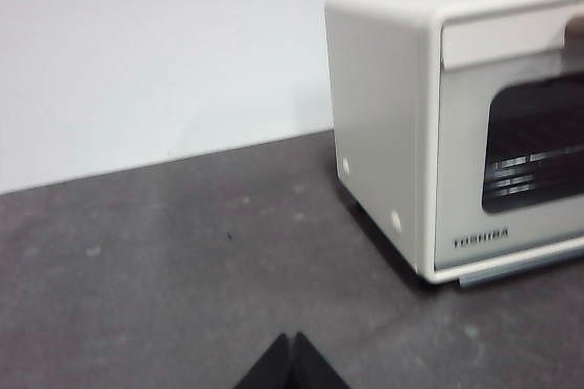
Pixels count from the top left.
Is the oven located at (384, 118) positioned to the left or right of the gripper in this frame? right
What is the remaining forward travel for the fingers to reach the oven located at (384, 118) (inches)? 9.5
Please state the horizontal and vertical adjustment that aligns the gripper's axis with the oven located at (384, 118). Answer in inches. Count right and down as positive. 2.5, -1.1
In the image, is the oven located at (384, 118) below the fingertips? no
